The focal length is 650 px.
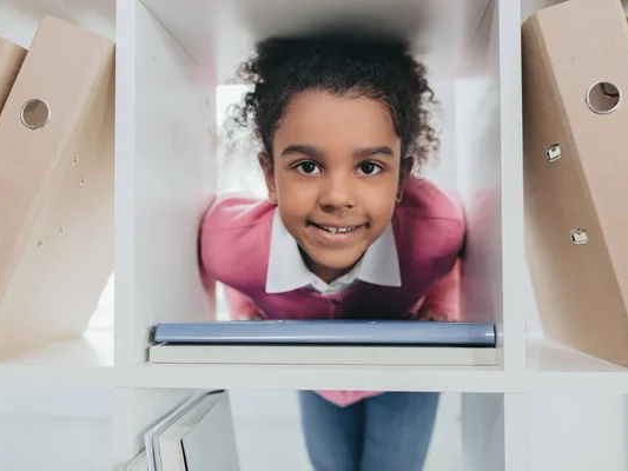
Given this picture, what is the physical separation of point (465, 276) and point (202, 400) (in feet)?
1.43

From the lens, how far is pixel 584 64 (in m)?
0.65

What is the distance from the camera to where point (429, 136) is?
1.08 meters

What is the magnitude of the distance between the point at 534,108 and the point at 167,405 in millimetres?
587

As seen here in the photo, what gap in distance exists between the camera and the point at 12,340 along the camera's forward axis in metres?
0.80

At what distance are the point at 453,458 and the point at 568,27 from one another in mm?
781

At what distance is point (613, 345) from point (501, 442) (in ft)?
0.52

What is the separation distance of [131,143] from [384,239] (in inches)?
18.2

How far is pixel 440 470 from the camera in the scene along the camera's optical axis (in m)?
1.15

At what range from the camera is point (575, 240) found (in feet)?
2.29

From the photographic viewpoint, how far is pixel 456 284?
1053mm

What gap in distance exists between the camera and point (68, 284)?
93 centimetres

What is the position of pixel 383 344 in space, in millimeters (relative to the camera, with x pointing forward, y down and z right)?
(729, 123, 78)

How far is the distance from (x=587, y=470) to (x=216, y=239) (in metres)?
0.76

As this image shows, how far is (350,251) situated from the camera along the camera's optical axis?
928 mm

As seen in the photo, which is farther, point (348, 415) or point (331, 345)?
point (348, 415)

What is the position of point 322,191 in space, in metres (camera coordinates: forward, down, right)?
(0.90, -0.06, 0.01)

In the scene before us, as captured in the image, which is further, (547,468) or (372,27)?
(547,468)

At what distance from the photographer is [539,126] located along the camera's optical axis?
2.35 ft

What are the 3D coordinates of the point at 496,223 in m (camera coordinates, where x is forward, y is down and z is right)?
(0.71, -0.01, 0.20)

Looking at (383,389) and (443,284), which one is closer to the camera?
(383,389)

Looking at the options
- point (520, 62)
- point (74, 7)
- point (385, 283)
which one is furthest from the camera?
point (385, 283)

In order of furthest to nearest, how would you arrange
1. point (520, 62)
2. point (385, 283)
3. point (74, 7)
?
point (385, 283) → point (74, 7) → point (520, 62)
